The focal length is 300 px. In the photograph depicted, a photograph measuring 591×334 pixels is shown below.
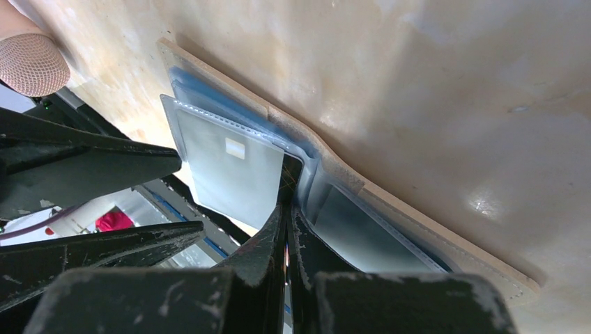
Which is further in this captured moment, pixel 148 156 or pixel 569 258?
pixel 148 156

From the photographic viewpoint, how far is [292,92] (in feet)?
0.33

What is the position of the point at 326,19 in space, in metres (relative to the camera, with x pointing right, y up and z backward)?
(0.008, 0.038, -0.075)

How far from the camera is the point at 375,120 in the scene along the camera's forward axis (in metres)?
0.09

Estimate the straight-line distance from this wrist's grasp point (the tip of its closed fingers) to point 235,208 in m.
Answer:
0.04

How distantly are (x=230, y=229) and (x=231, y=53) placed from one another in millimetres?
193

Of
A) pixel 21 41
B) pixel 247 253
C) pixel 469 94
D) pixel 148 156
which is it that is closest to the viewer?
pixel 469 94

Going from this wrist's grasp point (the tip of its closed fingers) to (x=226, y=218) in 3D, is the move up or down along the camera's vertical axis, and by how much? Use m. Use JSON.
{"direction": "down", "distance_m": 0.023}

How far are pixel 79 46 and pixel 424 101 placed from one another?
243mm

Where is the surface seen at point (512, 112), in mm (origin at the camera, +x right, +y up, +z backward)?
(45, 12, -61)

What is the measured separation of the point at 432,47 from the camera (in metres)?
0.06

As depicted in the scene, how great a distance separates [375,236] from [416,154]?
40 millimetres

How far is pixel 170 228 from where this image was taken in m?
0.12

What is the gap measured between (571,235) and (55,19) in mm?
295

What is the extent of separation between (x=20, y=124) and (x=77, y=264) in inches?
2.05

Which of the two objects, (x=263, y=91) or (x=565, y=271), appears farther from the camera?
(x=263, y=91)

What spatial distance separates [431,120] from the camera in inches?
2.92

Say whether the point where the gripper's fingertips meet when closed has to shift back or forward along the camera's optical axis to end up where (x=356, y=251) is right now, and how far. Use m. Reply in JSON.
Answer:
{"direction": "back", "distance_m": 0.022}

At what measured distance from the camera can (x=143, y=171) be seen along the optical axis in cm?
13.7

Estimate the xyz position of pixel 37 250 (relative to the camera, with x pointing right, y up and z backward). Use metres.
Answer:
(-0.074, -0.023, -0.085)

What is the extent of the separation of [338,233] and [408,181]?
0.145ft

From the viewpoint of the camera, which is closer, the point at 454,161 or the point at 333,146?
the point at 454,161

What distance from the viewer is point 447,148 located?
0.250 feet

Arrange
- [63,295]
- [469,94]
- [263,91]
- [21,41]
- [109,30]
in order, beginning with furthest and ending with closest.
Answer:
[21,41] > [109,30] > [263,91] > [469,94] > [63,295]

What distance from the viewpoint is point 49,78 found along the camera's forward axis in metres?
0.23

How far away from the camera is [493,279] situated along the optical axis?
0.297ft

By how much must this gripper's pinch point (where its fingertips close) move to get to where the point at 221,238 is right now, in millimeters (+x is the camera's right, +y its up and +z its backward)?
(-71, -49, -153)
